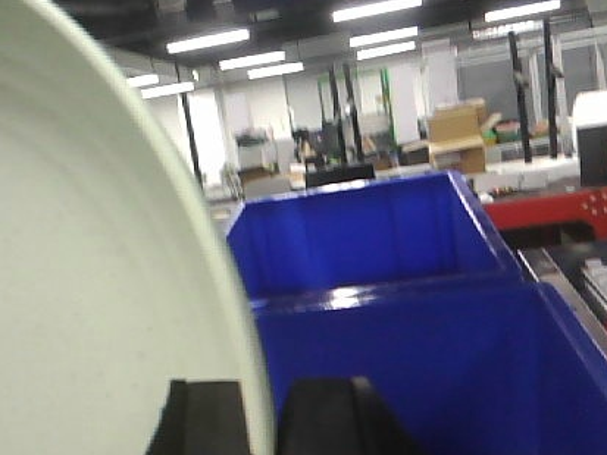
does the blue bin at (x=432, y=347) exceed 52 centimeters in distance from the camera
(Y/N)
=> Y
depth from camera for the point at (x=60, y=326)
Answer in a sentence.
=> Looking through the camera, the point at (x=60, y=326) is about 15.9 centimeters away.
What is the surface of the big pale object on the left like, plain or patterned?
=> Plain, with no clear pattern
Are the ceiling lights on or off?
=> The ceiling lights are on.
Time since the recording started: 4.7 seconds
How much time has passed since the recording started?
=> 4.7 seconds
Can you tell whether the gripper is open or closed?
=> It's hard to tell, because a big pale object in front hides part of the gripper.
